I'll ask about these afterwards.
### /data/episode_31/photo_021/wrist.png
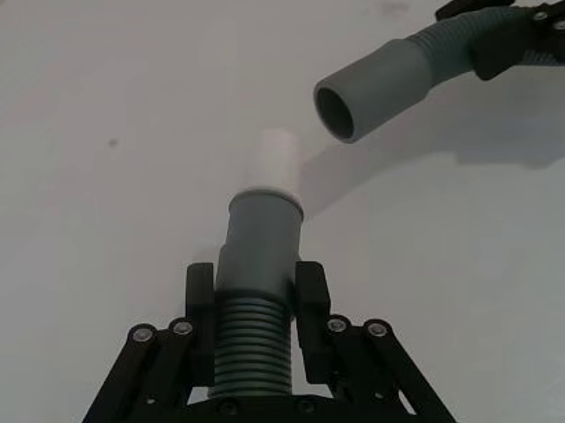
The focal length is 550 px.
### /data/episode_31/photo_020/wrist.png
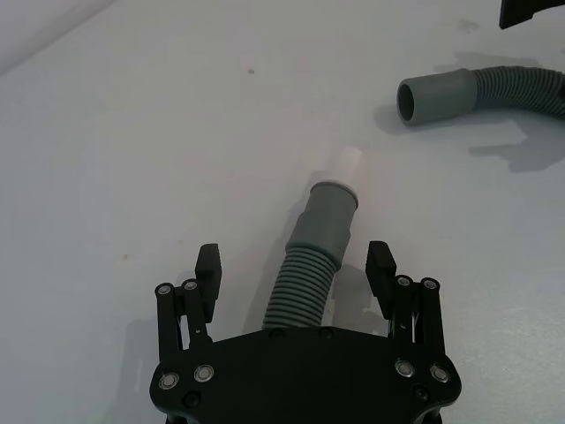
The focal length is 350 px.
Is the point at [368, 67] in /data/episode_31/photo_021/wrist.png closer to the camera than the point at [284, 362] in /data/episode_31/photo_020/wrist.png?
No.

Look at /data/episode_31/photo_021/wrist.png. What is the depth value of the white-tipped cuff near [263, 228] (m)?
0.16 metres.

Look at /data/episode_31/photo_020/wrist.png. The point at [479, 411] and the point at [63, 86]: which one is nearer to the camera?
The point at [479, 411].

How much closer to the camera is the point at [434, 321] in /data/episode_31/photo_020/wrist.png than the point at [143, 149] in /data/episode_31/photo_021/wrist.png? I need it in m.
0.12 metres.

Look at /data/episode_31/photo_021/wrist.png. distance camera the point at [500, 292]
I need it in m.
0.19 metres.

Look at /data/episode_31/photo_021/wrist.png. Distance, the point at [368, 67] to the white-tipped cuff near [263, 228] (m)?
0.08 metres.

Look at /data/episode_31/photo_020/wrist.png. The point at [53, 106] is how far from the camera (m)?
0.21 metres.

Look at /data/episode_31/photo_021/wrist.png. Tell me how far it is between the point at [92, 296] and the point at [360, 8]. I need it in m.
0.24 metres.

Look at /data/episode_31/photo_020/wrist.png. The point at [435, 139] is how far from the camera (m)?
0.21 metres.

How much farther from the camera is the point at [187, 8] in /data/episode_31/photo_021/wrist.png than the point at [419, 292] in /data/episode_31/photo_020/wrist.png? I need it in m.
0.19 metres.

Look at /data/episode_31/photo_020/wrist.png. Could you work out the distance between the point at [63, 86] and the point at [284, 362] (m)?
0.23 metres.

